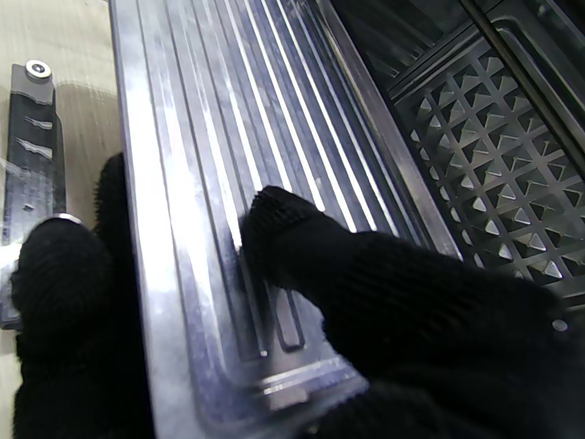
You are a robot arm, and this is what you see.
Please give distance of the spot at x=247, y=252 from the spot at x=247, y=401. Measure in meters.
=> 0.042
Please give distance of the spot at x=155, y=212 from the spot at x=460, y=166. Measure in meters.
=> 0.284
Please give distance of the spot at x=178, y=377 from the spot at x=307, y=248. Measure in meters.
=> 0.043
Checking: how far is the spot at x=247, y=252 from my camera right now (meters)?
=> 0.106
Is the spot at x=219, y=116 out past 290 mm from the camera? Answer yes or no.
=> no
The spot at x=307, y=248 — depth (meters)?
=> 0.083
